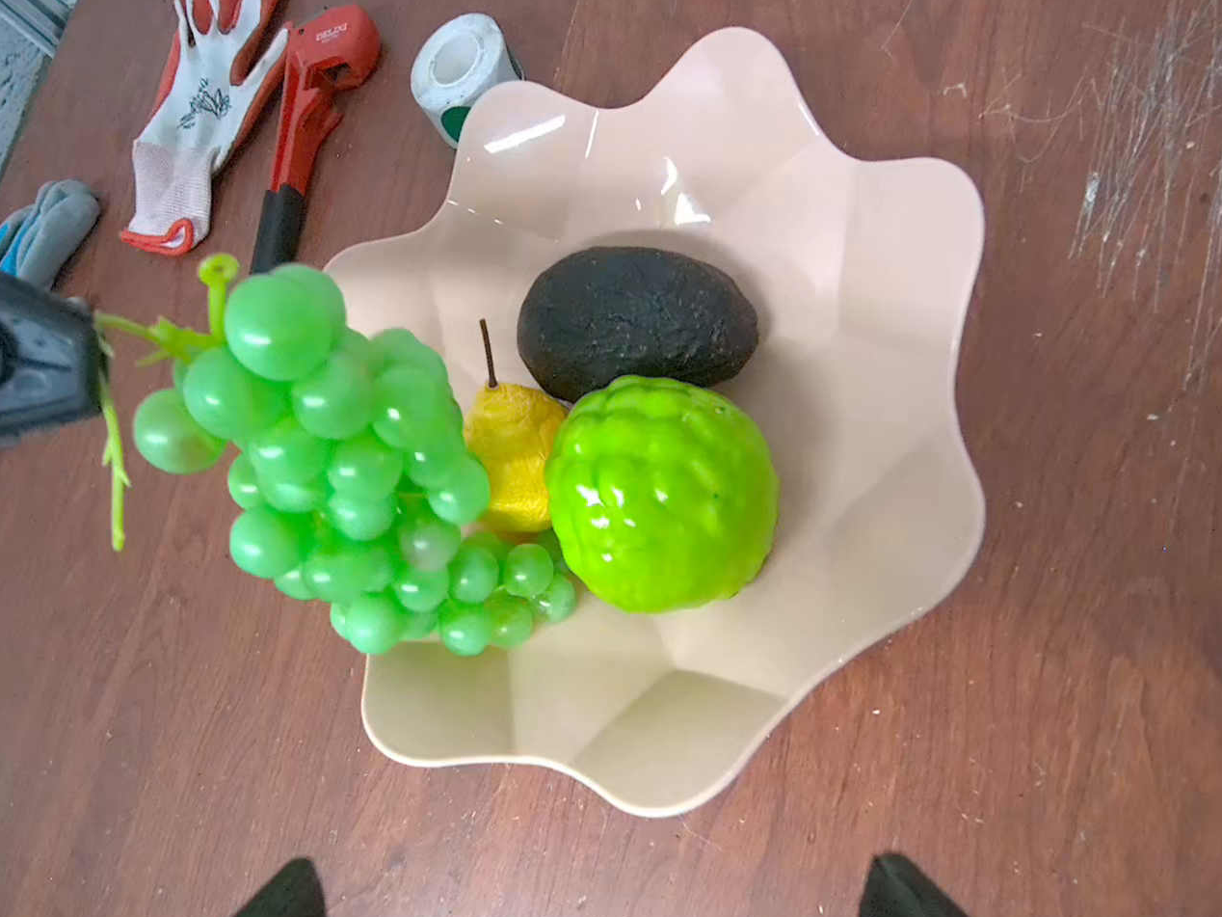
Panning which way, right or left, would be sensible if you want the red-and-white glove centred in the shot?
Left.
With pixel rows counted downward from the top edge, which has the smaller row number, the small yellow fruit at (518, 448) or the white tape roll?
The white tape roll.
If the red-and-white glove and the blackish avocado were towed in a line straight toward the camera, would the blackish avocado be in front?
Yes.
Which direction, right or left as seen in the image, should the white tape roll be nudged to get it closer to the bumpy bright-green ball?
Right.
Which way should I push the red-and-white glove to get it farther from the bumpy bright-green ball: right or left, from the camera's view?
Left.
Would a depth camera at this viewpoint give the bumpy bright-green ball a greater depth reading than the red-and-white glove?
No.
